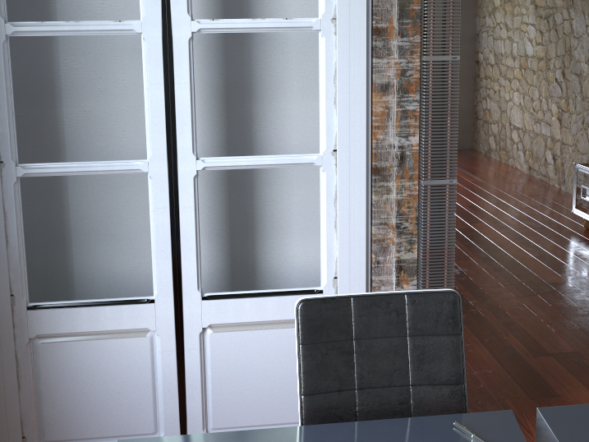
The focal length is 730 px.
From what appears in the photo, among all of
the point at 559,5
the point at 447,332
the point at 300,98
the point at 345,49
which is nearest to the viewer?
the point at 447,332

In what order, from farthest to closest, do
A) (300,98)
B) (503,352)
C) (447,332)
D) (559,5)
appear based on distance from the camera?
(559,5)
(503,352)
(300,98)
(447,332)

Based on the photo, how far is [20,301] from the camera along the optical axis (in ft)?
7.64

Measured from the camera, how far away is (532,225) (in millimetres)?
5807

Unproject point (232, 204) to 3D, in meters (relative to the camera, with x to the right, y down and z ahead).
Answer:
(-0.23, -0.06, 2.69)

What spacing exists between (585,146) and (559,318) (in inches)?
118

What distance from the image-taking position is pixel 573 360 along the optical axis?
140 inches

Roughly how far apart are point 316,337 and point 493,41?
730 centimetres

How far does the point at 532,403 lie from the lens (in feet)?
10.4

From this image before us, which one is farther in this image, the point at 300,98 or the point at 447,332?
the point at 300,98

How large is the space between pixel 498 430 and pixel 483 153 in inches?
296

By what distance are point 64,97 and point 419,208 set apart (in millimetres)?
1285

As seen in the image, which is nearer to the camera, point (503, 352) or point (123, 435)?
point (123, 435)

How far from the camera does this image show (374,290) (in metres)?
2.46

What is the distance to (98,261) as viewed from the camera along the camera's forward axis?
269cm

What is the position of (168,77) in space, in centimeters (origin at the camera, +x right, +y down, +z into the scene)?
(-39, -44, 220)

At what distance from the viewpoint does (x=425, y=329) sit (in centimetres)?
189

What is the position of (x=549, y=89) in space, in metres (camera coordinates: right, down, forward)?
(2.51, -1.30, 7.09)

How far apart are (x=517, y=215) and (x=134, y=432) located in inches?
172

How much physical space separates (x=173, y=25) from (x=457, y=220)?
421cm

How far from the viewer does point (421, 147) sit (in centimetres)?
235

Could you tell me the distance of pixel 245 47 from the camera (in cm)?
255

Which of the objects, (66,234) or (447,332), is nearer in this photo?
(447,332)
